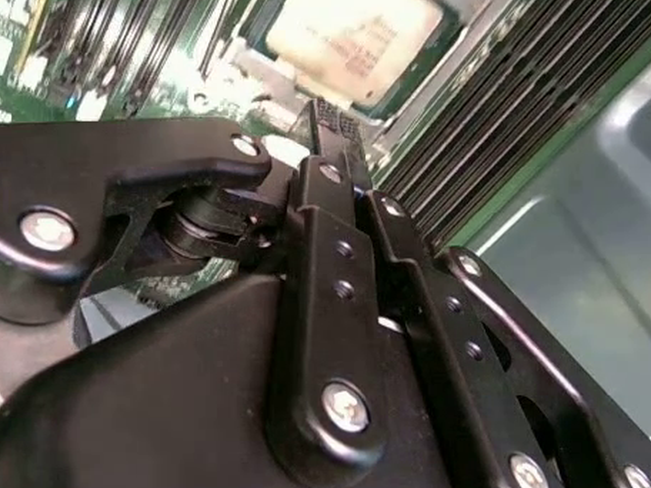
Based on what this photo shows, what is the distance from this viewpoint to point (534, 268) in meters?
0.201

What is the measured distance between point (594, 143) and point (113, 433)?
0.192 m

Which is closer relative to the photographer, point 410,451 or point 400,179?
point 410,451

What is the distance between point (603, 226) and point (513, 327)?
8.5cm

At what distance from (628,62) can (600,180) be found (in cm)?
4.0

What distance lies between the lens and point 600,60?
19.1 centimetres

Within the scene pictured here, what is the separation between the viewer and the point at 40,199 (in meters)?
0.074

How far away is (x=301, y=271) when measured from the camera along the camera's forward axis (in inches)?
3.54

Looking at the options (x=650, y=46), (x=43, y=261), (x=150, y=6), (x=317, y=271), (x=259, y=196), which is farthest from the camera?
(x=650, y=46)

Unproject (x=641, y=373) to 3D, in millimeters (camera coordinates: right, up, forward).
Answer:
(82, -34, 153)

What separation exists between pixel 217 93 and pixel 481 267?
103 millimetres

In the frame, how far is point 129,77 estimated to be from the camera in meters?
0.180

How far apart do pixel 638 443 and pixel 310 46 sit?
133 millimetres

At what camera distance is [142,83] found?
0.182 meters

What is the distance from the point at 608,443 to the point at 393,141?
0.127m

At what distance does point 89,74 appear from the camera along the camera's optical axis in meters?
0.173

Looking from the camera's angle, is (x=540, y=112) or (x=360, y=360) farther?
(x=540, y=112)

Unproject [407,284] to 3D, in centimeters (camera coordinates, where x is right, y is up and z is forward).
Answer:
(1.5, -0.8, 10.8)

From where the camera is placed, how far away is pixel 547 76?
193mm

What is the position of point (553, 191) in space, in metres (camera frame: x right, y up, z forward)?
(0.082, 0.019, 0.209)

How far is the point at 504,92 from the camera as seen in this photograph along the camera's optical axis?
195 millimetres

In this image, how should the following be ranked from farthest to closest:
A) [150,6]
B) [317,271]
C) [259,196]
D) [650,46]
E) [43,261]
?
[650,46] → [150,6] → [259,196] → [317,271] → [43,261]

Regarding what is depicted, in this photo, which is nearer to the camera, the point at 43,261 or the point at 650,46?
the point at 43,261
